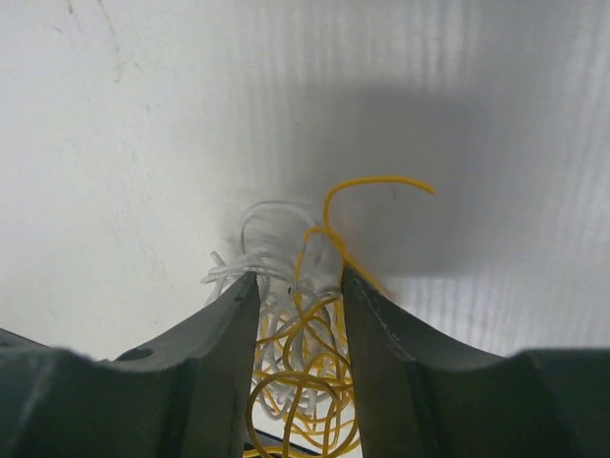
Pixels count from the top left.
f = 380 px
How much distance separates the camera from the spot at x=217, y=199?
Approximately 6.3 inches.
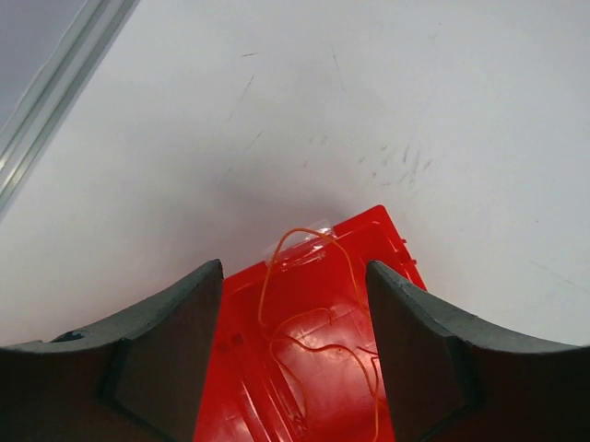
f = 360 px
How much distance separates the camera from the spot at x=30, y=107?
Approximately 12.5 inches.
